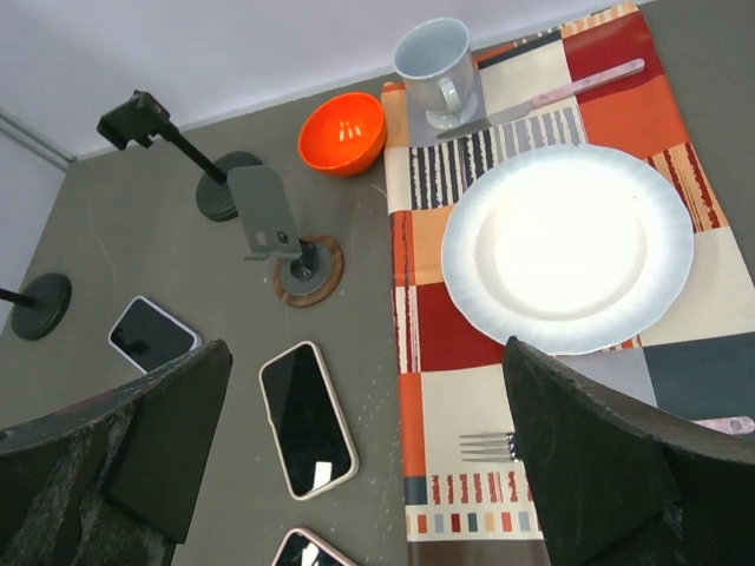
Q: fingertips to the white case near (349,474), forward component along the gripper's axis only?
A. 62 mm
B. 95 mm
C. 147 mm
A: A. 62 mm
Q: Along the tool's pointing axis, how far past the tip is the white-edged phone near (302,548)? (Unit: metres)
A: 0.006 m
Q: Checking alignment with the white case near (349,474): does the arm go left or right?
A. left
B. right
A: A. left
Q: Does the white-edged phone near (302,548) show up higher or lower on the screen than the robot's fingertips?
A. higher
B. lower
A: B. lower
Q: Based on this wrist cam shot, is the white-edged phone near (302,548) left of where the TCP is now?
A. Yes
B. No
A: A. Yes
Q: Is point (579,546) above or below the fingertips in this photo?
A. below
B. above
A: A. below
